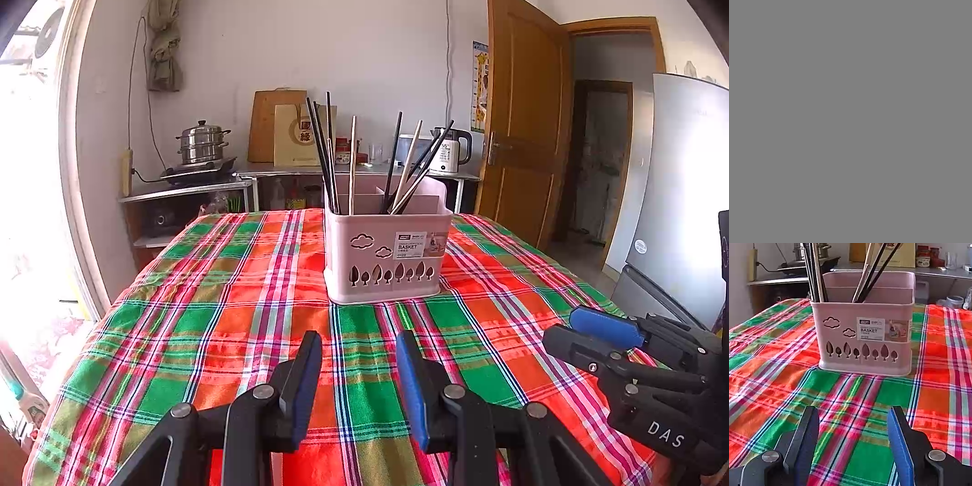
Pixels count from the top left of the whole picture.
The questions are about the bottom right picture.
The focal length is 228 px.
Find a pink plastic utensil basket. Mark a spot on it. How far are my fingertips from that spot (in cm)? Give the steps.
Where the fingertips would meet: at (853, 418), depth ≈ 12.9 cm
Pink plastic utensil basket: at (866, 337), depth ≈ 31.8 cm
Forward = object depth - fingertip depth = 31.8 - 12.9 = 18.9 cm
Right of the fingertips ≈ 2.0 cm
Down from the fingertips ≈ -6.2 cm
Total distance = sqrt(forward^2 + right^2 + down^2) = sqrt(18.9^2 + 2.0^2 + (-6.2)^2) = 20.0 cm
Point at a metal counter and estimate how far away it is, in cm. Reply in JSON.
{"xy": [945, 272], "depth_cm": 116.2}
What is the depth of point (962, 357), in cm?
36.2
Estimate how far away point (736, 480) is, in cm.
6.5
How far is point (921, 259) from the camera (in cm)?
133.3
